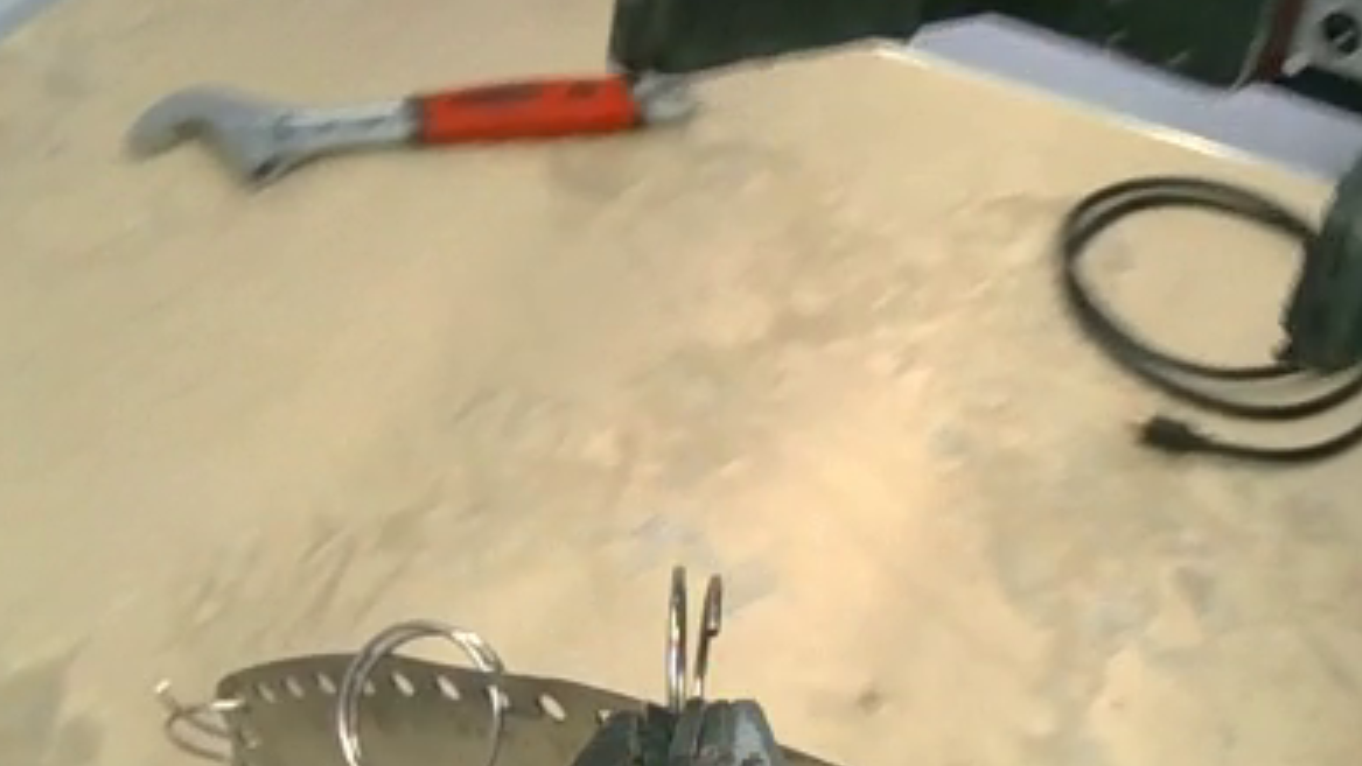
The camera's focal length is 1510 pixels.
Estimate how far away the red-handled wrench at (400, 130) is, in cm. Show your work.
Actual size ≈ 24.8 cm
Edges: (130, 139), (676, 121)
Size in the image = √((676 - 130)² + (139 - 121)²) = 546 px
Depth = focal length × actual size / size in the image = 1510 × 24.8 / 546 = 68.6 cm
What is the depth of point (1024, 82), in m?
0.77
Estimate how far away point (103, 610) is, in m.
0.51
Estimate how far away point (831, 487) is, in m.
0.57
